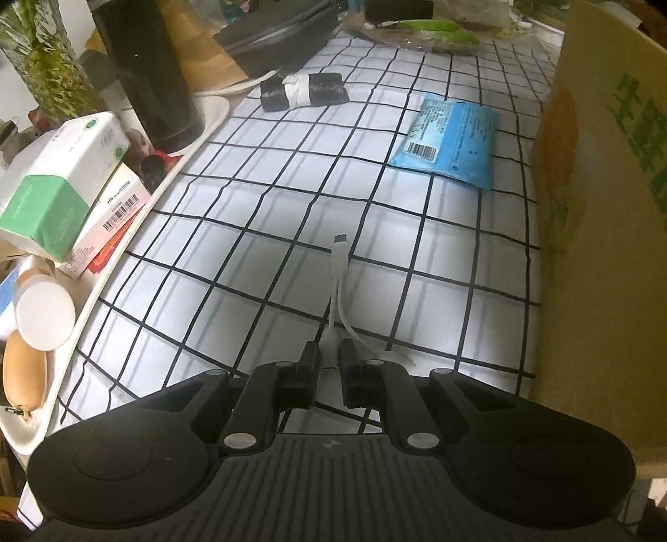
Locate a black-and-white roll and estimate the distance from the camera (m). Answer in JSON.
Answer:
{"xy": [305, 89], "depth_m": 0.271}

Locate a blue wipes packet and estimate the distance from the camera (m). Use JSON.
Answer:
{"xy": [452, 139], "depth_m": 0.228}

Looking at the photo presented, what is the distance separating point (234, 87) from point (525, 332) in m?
0.391

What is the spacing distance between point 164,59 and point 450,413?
33.7 centimetres

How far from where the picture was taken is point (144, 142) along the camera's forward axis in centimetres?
26.5

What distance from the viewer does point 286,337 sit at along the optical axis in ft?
0.576

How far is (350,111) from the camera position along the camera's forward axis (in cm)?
28.0

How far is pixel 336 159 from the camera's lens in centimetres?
24.5

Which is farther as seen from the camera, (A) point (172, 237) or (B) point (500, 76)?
(B) point (500, 76)

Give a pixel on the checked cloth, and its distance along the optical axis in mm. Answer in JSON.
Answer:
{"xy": [271, 196], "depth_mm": 231}

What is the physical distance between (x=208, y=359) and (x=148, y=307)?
6.6 cm

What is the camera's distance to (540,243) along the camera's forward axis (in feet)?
0.604

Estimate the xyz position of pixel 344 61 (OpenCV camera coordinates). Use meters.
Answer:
(0.017, -0.291, 0.344)

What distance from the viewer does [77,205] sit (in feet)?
0.606

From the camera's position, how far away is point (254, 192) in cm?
23.5

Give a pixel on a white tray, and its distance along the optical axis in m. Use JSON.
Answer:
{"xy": [137, 225], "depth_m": 0.217}

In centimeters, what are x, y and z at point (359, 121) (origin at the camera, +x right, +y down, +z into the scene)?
(2.6, -15.0, 27.0)

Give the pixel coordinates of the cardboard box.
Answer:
(601, 208)

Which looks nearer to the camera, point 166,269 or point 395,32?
point 166,269

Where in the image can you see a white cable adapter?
(339, 274)

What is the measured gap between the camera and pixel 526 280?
0.175m

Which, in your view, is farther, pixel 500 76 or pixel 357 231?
pixel 500 76
